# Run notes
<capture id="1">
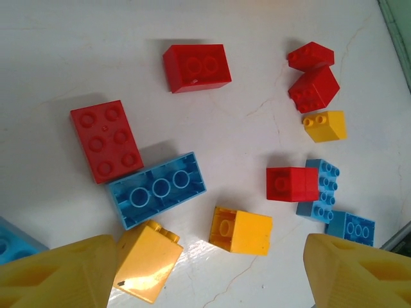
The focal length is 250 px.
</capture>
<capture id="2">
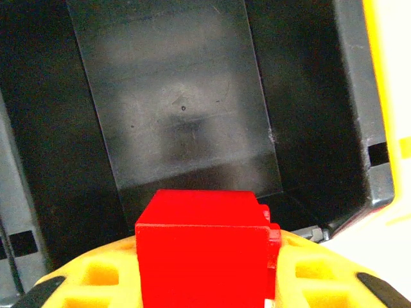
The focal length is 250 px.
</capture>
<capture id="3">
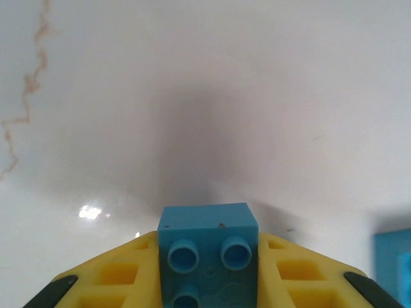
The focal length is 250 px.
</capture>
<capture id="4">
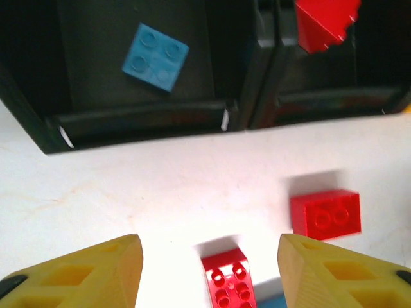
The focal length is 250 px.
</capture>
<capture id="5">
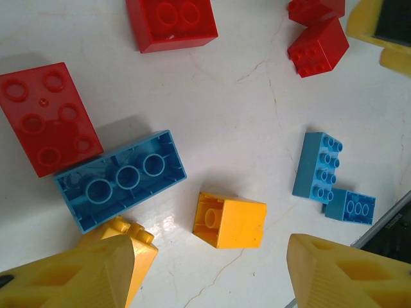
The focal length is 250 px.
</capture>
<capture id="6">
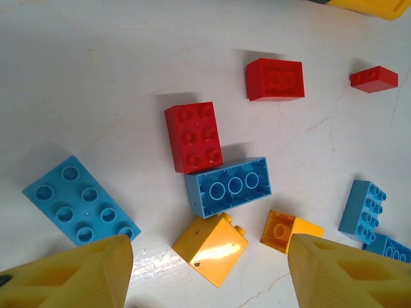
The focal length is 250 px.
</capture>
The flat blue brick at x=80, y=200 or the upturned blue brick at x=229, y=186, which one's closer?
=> Should be the flat blue brick.
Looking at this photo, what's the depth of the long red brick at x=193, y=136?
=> It's 17.8 centimeters away.
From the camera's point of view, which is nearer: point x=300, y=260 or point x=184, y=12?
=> It's point x=300, y=260.
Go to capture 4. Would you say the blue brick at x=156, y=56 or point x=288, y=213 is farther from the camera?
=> The farther one is point x=288, y=213.
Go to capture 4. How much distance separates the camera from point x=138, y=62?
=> Close to 15.5 centimeters.
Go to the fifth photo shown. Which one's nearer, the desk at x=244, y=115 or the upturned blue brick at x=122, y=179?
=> It's the upturned blue brick.
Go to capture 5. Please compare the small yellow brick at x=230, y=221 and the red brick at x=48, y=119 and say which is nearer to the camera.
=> Looks like the red brick.
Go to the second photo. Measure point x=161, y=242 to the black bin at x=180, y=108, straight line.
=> Around 9.5 centimeters.
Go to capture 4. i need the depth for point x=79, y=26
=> 16.4 centimeters from the camera.
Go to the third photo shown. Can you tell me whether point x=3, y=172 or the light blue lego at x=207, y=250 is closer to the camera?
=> The light blue lego at x=207, y=250.
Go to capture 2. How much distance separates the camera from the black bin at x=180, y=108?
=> Roughly 14.7 centimeters.
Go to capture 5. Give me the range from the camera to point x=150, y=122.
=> Its depth is about 16.4 centimeters.
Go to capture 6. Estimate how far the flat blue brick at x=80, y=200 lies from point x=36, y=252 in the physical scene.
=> Approximately 4.4 centimeters.
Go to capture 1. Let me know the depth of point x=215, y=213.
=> About 21.7 centimeters from the camera.
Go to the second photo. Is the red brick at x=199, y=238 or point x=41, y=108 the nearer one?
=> That's the red brick at x=199, y=238.
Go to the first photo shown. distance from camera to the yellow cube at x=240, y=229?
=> Close to 19.3 centimeters.
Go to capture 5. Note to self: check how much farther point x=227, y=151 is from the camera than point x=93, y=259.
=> Something like 12.6 centimeters.
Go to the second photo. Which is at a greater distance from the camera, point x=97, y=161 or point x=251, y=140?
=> Point x=251, y=140 is further.
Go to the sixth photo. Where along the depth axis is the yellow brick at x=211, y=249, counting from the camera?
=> 17.0 centimeters from the camera.
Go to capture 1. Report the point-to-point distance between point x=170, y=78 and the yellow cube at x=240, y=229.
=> Somewhere around 12.9 centimeters.
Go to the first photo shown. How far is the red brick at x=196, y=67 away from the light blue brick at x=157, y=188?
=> roughly 9.7 centimeters
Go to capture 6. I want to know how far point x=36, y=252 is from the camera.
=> Somewhere near 15.0 centimeters.
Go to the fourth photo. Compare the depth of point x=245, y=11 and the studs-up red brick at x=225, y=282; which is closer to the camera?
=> Point x=245, y=11, I think.
